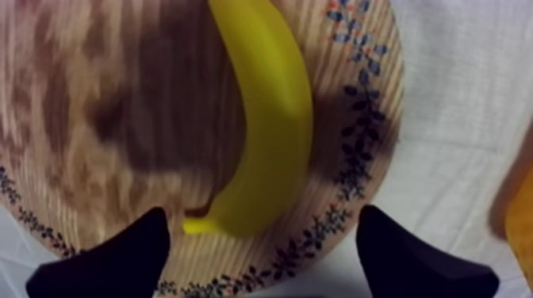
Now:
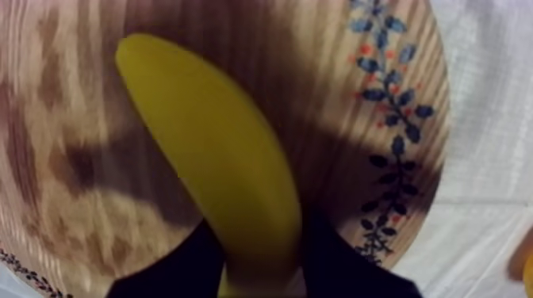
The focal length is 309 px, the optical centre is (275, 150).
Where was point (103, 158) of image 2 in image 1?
[133, 100]
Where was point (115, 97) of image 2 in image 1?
[148, 47]
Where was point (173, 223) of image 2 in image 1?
[186, 157]
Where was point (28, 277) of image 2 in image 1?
[44, 235]
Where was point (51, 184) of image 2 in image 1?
[82, 129]
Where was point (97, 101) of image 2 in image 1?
[134, 51]
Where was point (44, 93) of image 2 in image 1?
[87, 47]
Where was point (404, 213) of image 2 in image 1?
[377, 138]
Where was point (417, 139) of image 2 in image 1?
[378, 71]
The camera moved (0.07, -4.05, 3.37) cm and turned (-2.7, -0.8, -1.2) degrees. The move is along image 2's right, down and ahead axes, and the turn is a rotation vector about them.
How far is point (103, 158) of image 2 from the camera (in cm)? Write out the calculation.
In image 1: (133, 100)
Lens distortion: too large to triangulate
Depth by eye ≈ 12.2 cm
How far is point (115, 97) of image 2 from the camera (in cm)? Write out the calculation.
In image 1: (148, 47)
Lens distortion: too large to triangulate
Depth by eye ≈ 10.9 cm
